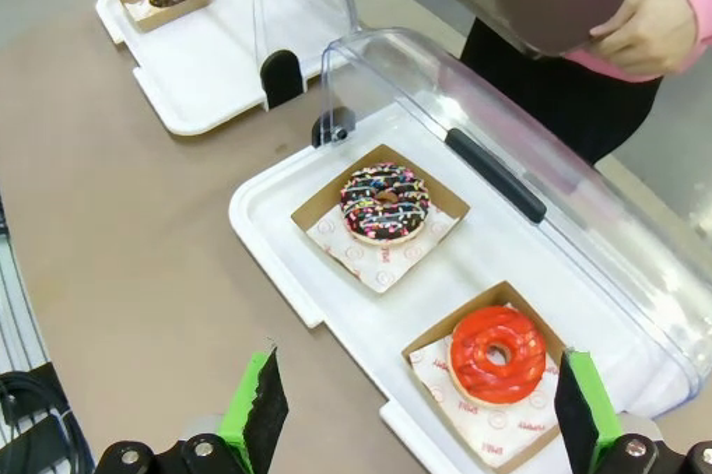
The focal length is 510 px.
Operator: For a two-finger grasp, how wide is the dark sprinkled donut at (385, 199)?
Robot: 90 mm.
